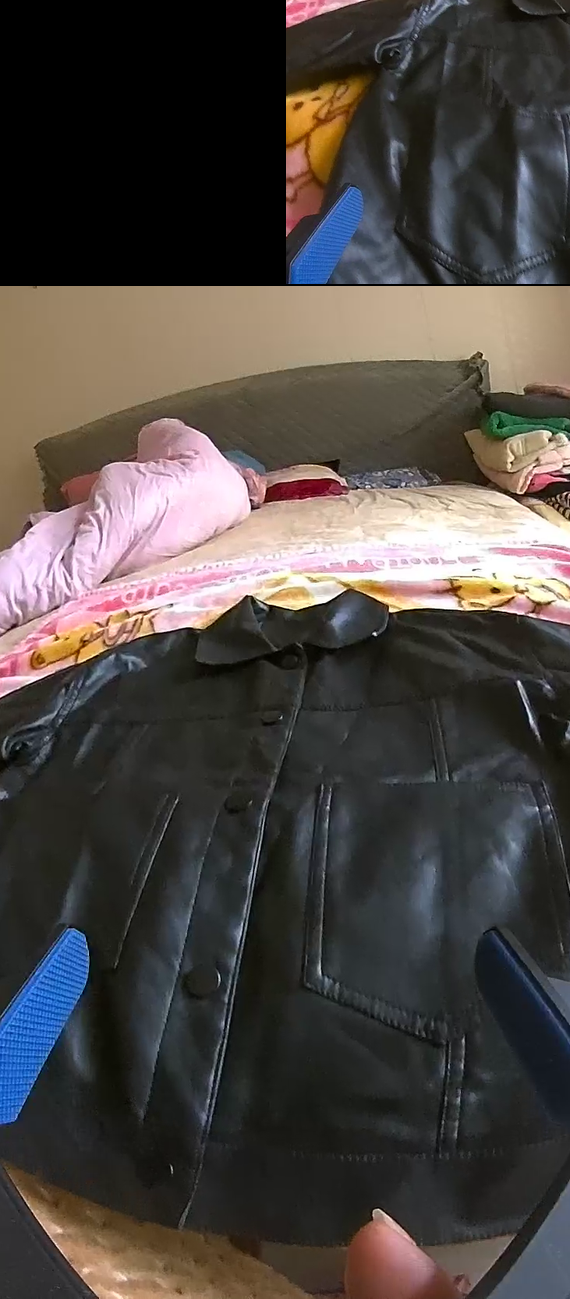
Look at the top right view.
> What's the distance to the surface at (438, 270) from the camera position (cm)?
I'd estimate 17.9 centimetres.
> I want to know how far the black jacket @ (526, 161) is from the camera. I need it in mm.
Its depth is about 214 millimetres.
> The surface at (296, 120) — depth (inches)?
10.6 inches from the camera.
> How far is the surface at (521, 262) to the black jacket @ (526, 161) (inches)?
Around 3.1 inches, point to point.
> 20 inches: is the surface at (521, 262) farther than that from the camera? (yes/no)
No
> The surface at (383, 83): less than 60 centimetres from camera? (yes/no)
Yes
